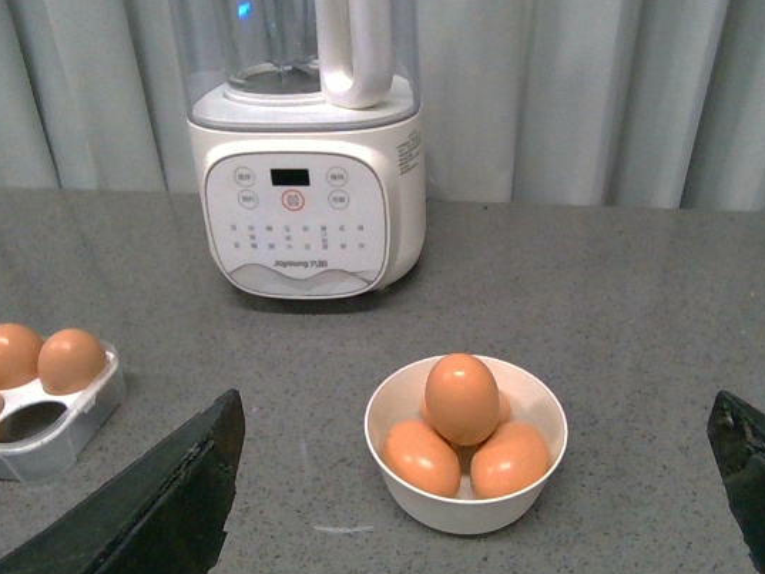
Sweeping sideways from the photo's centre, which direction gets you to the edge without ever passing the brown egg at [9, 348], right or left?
right
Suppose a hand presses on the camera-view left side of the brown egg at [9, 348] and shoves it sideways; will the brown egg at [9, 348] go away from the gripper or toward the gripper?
toward the gripper
